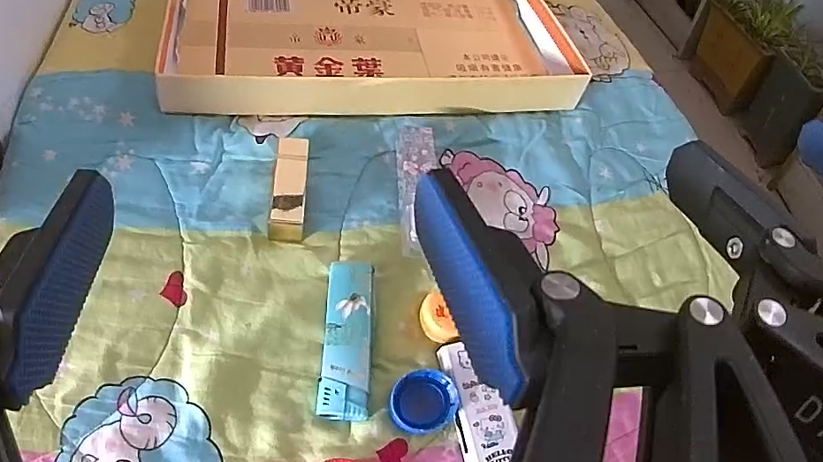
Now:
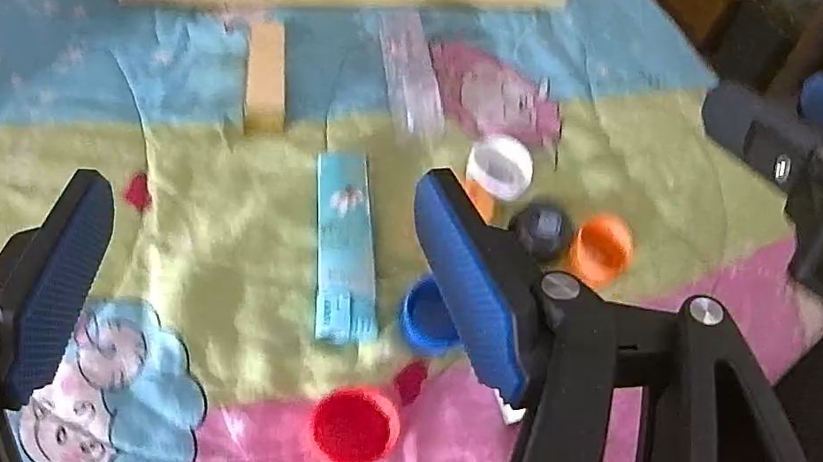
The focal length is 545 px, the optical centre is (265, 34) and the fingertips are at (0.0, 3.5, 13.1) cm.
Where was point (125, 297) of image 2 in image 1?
[160, 377]
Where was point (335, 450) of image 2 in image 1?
out of view
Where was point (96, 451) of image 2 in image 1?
out of view
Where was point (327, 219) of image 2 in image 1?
[333, 320]
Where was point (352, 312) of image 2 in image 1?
[347, 398]
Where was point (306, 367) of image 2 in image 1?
[306, 441]
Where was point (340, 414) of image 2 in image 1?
out of view
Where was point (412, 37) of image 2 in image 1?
[425, 150]
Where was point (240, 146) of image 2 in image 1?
[264, 251]
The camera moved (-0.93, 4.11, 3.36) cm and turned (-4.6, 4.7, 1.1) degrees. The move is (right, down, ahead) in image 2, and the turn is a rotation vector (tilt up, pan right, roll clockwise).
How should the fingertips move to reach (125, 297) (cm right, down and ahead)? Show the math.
Match in image 1: (160, 377)
Lens distortion: too large to triangulate
Estimated depth ≈ 18.0 cm
Right of the camera ≈ -5.2 cm
Down from the camera ≈ 9.7 cm
From the fingertips = (right, down, depth) − fingertips = (-5.2, 9.7, 18.0) − (0.0, 3.5, 13.1) = (-5.2, 6.2, 4.9) cm
Is that point where the fingertips would close? no
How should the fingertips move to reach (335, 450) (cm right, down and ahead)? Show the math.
Match in image 1: out of view, so can't triangulate
Estimated depth ≈ 13.7 cm
Right of the camera ≈ 2.3 cm
Down from the camera ≈ 13.4 cm
From the fingertips = (right, down, depth) − fingertips = (2.3, 13.4, 13.7) − (0.0, 3.5, 13.1) = (2.3, 9.9, 0.6) cm
Is that point where the fingertips would close? no
